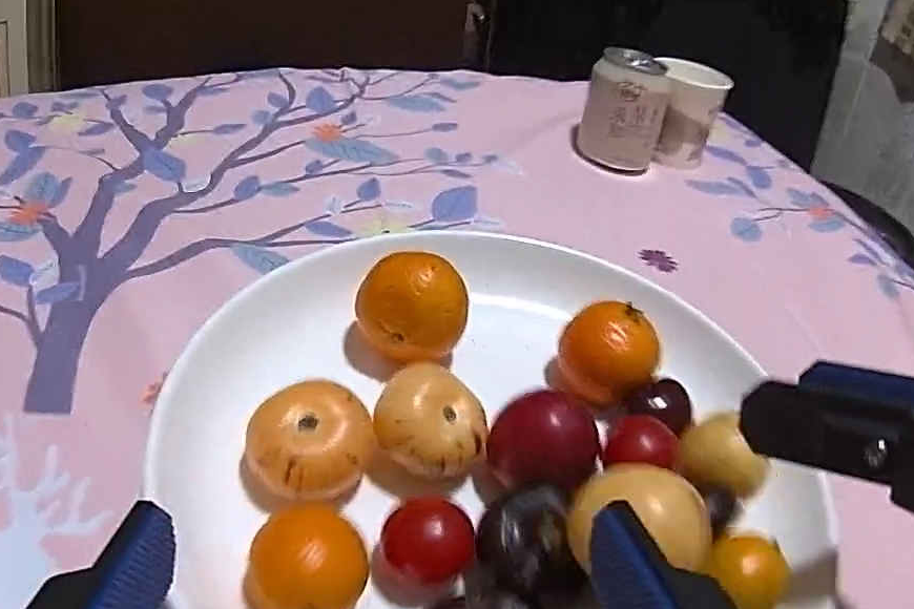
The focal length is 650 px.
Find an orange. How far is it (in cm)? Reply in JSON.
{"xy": [410, 300], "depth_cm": 25.1}
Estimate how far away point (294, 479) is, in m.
0.206
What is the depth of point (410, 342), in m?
0.256
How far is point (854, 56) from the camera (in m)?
1.270
